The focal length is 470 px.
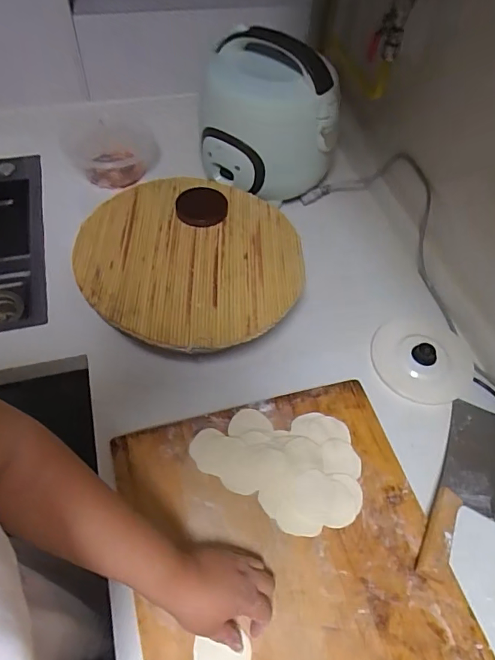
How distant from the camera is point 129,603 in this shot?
1.668 ft

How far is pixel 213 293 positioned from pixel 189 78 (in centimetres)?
50.9

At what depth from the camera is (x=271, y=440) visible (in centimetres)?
61.7

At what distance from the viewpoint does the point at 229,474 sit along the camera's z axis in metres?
0.593

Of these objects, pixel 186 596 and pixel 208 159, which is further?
pixel 208 159

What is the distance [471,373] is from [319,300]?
26.1 centimetres

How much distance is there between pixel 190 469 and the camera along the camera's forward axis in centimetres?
59.8

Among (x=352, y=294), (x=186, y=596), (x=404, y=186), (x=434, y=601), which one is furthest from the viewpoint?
(x=404, y=186)

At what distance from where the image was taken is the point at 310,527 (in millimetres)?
561

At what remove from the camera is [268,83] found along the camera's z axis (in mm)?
775

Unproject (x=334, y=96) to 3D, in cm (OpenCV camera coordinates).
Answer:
(14.4, -38.9, 78.8)

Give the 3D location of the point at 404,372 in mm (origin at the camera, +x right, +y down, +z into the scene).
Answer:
(235, 64, 707)

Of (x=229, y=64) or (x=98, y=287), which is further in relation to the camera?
(x=229, y=64)

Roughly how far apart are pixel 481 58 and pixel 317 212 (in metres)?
0.358

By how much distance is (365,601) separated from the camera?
0.522m

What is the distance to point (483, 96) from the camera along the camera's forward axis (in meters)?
0.824

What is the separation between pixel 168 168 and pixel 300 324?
48.8cm

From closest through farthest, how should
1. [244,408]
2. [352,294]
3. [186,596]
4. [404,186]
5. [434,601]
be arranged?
[186,596], [434,601], [244,408], [352,294], [404,186]

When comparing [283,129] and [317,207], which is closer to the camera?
[283,129]

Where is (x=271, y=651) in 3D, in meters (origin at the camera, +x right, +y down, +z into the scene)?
(0.025, 0.334, 0.492)

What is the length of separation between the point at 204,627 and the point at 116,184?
2.608ft

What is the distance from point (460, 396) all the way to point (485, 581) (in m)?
0.244

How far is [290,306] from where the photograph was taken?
660 mm
